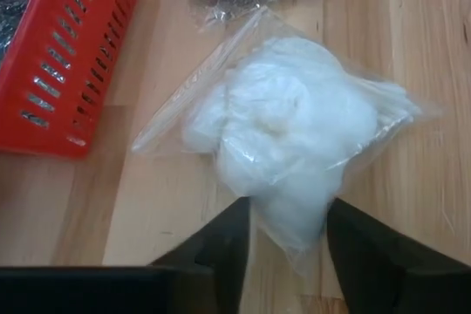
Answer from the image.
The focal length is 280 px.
Measured along the approach axis, the fingertips are short of the red bin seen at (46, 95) by 19 mm.
To aim the arm at the red bin, jog it 100 mm to the left and 41 mm up.
